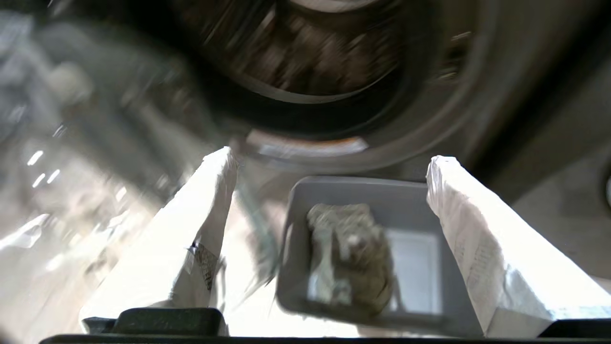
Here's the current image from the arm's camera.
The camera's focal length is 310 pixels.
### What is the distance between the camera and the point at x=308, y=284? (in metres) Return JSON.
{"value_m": 0.745}

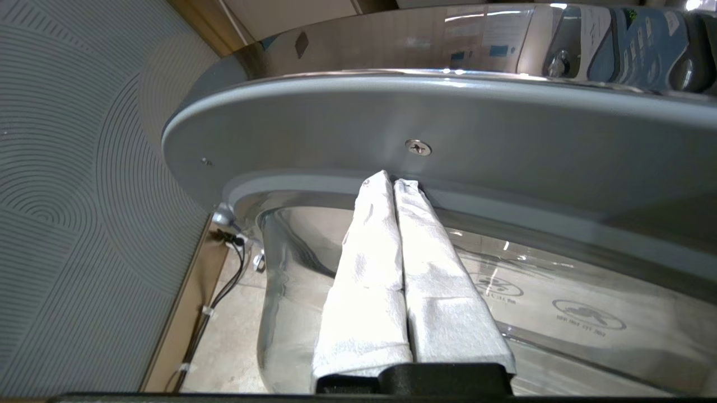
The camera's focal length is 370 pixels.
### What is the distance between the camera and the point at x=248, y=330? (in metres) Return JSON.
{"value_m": 1.176}

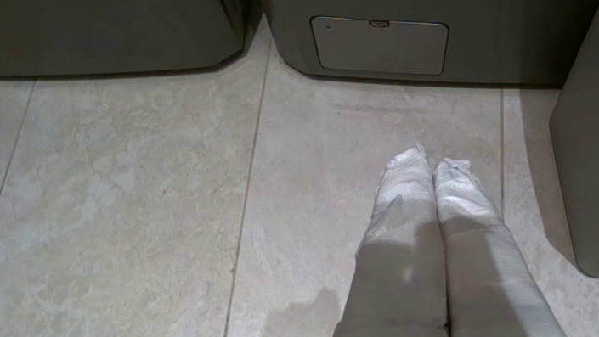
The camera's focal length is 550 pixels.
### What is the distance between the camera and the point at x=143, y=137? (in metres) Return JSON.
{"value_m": 0.773}

